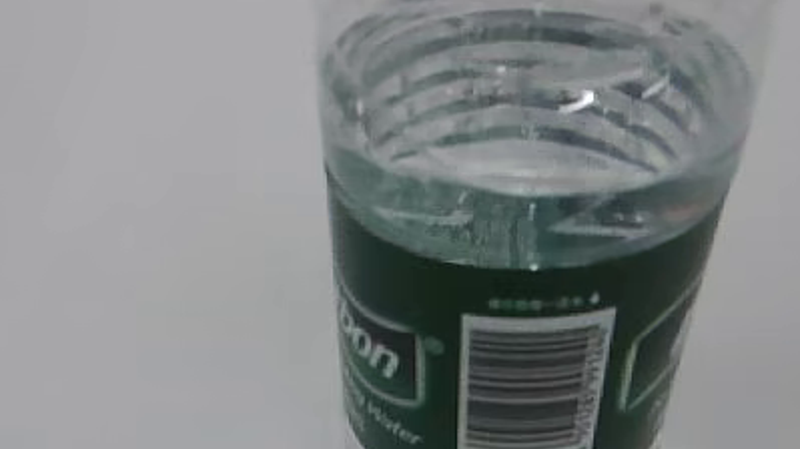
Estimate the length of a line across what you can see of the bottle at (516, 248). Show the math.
True size ≈ 5.5 cm
Edge pixels: (331, 248), (710, 248)
Size in the image = 710 − 331 = 379 px
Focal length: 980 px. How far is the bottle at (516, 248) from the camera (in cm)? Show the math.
Depth = focal length × true size ÷ size in the image = 980 × 5.5 ÷ 379 = 14.2 cm
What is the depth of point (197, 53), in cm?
33.6
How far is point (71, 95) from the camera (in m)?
0.316
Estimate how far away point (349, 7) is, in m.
0.358
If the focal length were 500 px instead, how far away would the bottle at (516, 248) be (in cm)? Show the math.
Depth = focal length × true size ÷ size in the image = 500 × 5.5 ÷ 379 = 7.3 cm
